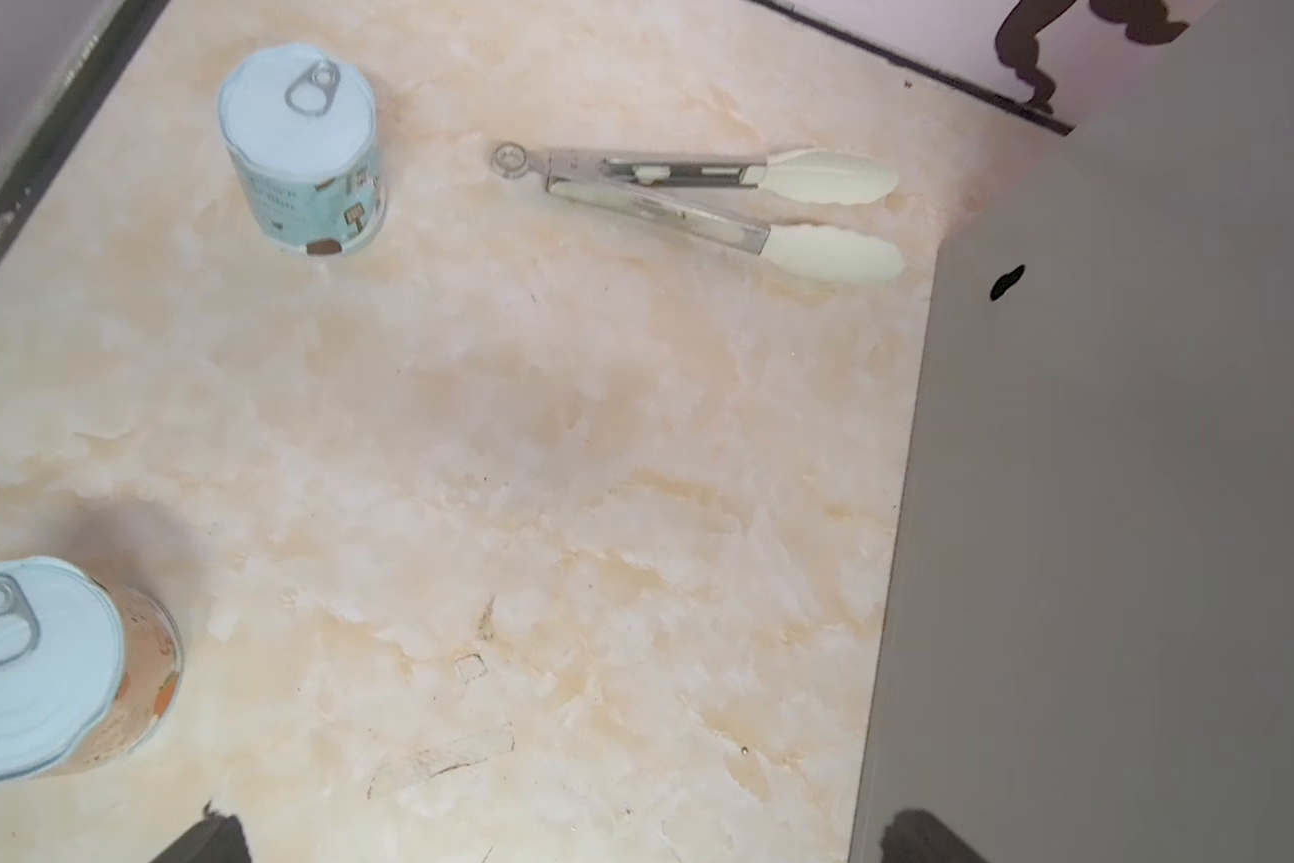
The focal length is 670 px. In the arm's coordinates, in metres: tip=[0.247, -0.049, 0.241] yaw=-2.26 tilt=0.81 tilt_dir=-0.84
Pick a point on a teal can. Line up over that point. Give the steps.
Teal can: at (297, 101)
Spot straight below the gripper: (472, 767)
Gap right in the picture ≈ -0.098 m
Gap up in the picture ≈ 0.284 m
Picture right, in the arm's axes = (cos(yaw), sin(yaw)) = (cos(-2.26), sin(-2.26)) = (-0.636, -0.772)
Picture up, in the arm's axes = (-sin(yaw), cos(yaw)) = (0.772, -0.636)
Move = gap right × picture right + gap up × picture up = -0.098 × (-0.636, -0.772) + 0.284 × (0.772, -0.636) = (0.282, -0.105) m
Target = tip + move = (0.247, -0.049) + (0.282, -0.105) = (0.529, -0.154) m
Distance to move = √(0.282² + (-0.105)²) = 0.301 m
Lined up before the move (within 0.02 m)? 0.301 ≥ 0.02, so no
